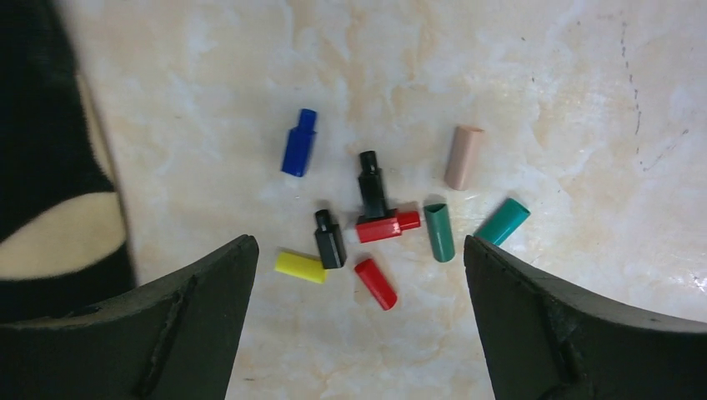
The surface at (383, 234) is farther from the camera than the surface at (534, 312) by 10.2 cm.
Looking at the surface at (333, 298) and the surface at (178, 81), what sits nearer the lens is the surface at (178, 81).
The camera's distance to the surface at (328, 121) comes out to 18.7 cm.
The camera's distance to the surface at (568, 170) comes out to 17.5 cm.
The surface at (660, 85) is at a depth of 15.6 cm.
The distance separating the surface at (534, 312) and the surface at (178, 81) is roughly 19.9 cm.
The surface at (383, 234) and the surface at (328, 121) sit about 6.6 cm from each other.
